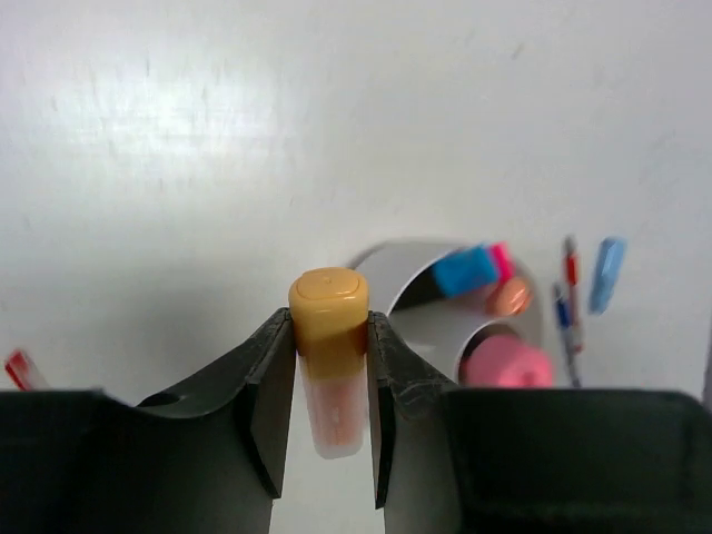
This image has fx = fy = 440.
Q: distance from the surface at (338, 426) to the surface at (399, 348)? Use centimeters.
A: Close to 8.1 centimeters.
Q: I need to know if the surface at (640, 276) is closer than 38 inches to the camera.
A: Yes.
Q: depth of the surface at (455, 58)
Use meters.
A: 0.365 meters or so.
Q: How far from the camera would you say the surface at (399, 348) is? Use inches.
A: Maybe 4.2 inches.
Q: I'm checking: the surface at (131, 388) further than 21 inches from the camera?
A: No.
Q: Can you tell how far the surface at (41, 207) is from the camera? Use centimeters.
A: It's 26.1 centimeters away.
